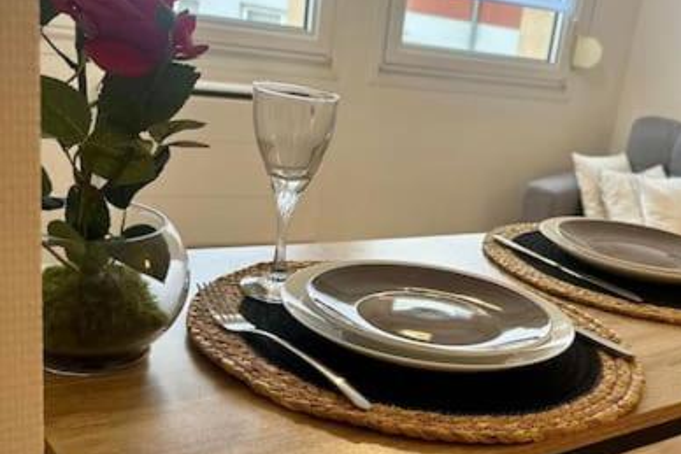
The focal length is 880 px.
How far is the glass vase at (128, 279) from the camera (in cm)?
75.3
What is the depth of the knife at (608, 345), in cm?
100.5
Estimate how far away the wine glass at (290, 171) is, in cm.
91.2
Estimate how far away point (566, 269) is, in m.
1.267
